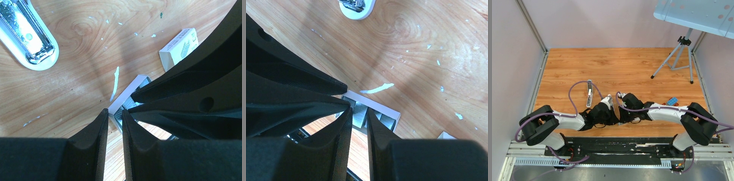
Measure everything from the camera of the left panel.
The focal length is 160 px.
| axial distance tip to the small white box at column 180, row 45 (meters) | 0.08 |
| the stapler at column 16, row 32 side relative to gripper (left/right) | left |
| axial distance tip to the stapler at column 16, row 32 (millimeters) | 5 |
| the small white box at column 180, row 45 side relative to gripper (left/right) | right |
